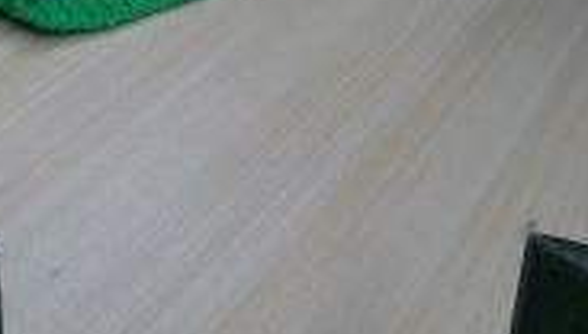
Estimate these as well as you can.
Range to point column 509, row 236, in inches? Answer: About 7.2 inches.
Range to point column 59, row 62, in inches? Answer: About 7.1 inches.
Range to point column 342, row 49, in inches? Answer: About 8.4 inches.
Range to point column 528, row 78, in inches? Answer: About 8.9 inches.
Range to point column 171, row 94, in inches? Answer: About 7.2 inches.
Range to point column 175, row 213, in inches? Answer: About 6.3 inches.
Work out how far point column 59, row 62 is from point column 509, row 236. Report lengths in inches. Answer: Straight line: 4.9 inches.
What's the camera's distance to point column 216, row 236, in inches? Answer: 6.3 inches.
